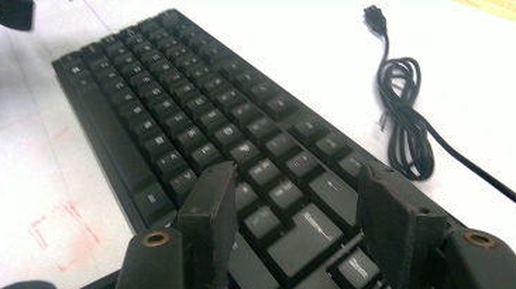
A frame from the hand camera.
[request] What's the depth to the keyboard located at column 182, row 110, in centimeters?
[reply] 21.6
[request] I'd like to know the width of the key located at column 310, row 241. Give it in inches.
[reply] 0.7
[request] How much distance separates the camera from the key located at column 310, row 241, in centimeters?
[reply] 14.3
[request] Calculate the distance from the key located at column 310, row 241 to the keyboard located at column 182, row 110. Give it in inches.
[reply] 5.2
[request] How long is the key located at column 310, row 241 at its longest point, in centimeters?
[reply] 3.5
